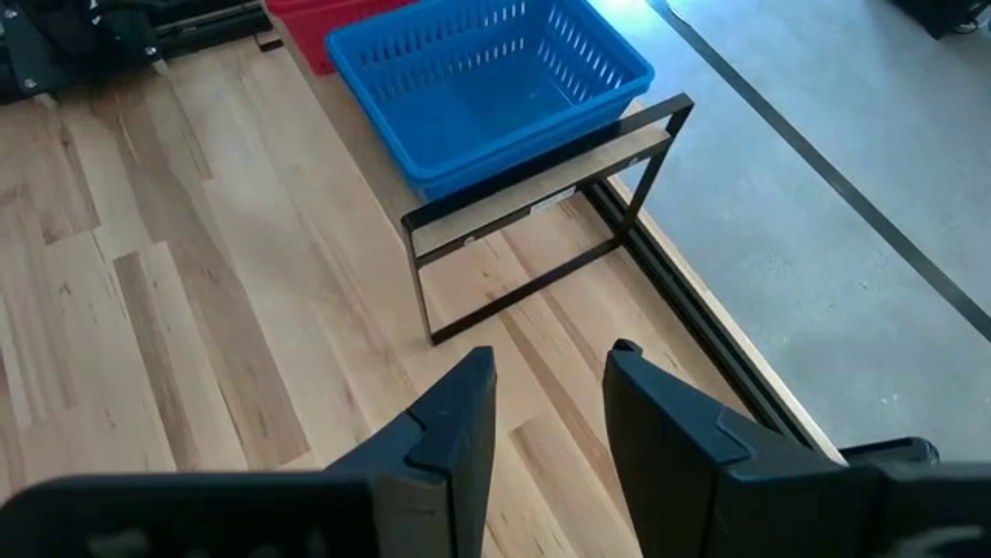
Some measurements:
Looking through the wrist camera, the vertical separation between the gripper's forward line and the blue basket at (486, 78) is 6.5cm up.
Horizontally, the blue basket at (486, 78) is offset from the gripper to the left.
